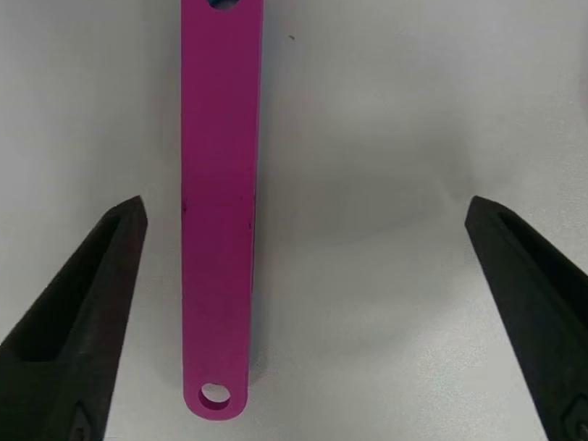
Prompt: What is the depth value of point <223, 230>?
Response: Somewhere near 12.5 cm.

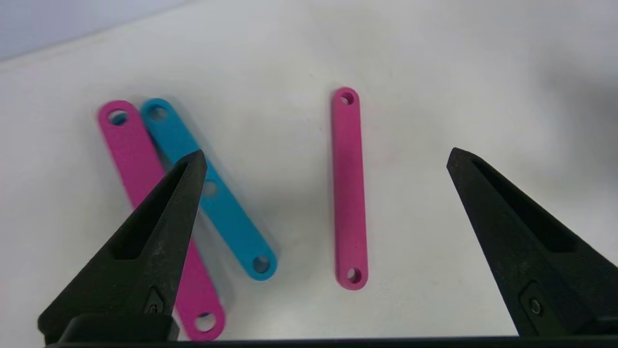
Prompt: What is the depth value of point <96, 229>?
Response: Somewhere near 15.8 cm.

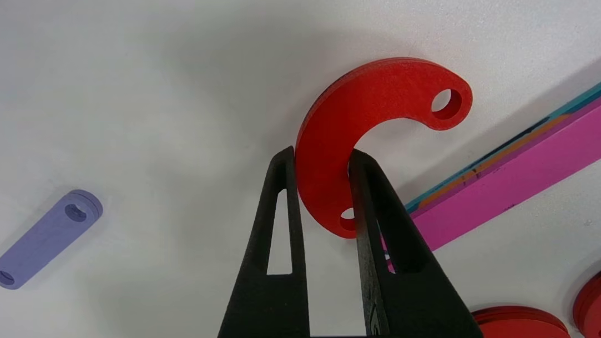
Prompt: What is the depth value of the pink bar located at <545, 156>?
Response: Somewhere near 12.7 cm.

